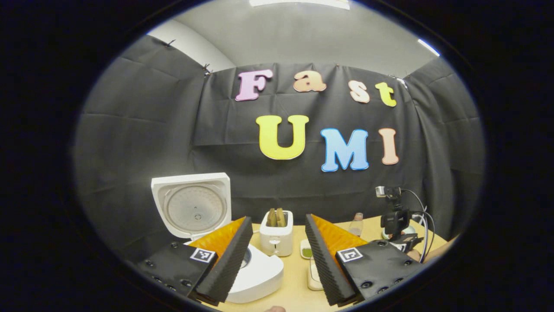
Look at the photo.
the spot at <339, 181> depth from viewpoint: 84.5 cm
closer: the spot at <223, 188> or the spot at <257, 66>: the spot at <223, 188>
the spot at <271, 217>/the spot at <212, 110> closer to camera: the spot at <271, 217>
the spot at <335, 219> z distance from camera: 83.7 cm
